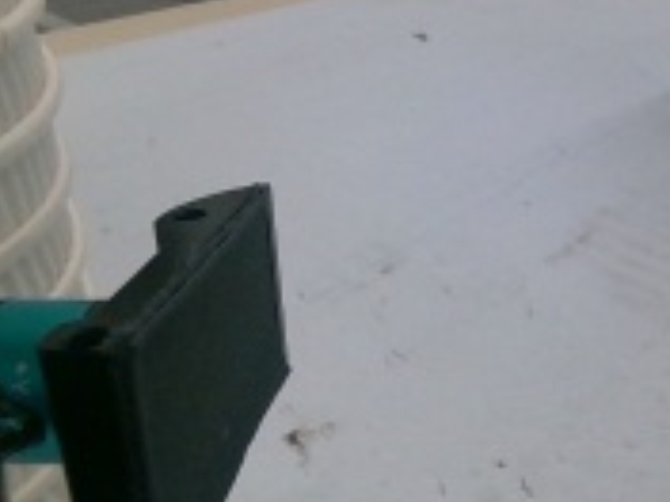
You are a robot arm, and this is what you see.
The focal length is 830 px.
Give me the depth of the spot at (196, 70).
39.1 cm

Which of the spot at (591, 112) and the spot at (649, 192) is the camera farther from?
the spot at (591, 112)

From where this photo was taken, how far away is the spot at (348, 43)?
42.7 cm

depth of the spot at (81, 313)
8.6 cm

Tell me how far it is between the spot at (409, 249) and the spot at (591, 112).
15.0 cm

